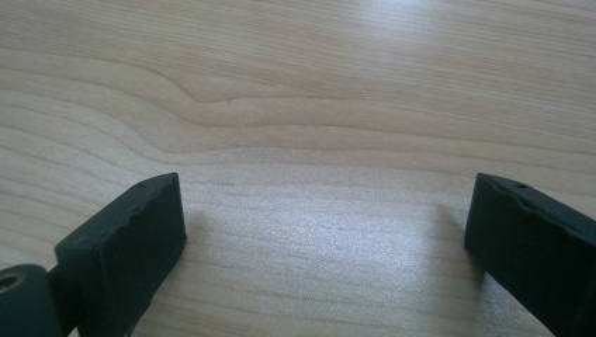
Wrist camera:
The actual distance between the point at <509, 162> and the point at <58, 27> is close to 21 cm.
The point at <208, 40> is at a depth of 14 cm.
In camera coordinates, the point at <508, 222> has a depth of 7 cm.
